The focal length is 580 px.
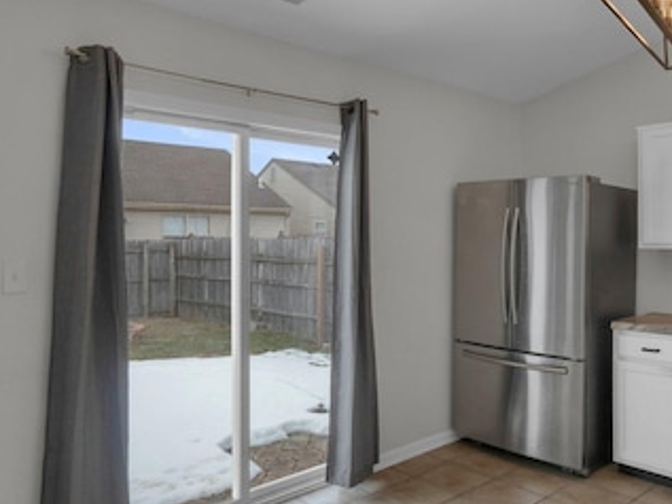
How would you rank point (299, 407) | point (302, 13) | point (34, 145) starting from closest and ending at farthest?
point (34, 145) < point (302, 13) < point (299, 407)

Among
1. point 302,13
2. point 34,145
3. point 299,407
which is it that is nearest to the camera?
point 34,145

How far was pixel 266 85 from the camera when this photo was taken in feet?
10.4

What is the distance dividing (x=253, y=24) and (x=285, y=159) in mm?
766

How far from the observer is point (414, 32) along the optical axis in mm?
3314

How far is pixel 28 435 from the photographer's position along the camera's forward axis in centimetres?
250

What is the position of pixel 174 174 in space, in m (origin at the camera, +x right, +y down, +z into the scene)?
(-0.80, -0.40, 2.98)

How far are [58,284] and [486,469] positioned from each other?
2757 millimetres

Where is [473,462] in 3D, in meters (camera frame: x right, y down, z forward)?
(0.92, 1.38, 3.84)

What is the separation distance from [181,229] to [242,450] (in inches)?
47.7

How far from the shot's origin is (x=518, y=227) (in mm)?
3709

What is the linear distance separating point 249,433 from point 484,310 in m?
1.75

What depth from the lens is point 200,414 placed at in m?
3.12

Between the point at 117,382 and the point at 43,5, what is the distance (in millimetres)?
1617

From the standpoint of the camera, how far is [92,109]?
2.45m

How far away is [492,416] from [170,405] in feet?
6.93

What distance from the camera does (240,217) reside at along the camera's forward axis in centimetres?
313

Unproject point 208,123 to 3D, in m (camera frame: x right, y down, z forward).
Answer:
(-0.65, -0.67, 3.02)

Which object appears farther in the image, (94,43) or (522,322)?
(522,322)

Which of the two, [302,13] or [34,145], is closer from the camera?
[34,145]

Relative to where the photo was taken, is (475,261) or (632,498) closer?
(632,498)

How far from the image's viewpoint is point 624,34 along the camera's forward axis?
3.67 metres

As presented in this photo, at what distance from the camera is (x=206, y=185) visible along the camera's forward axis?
308 centimetres
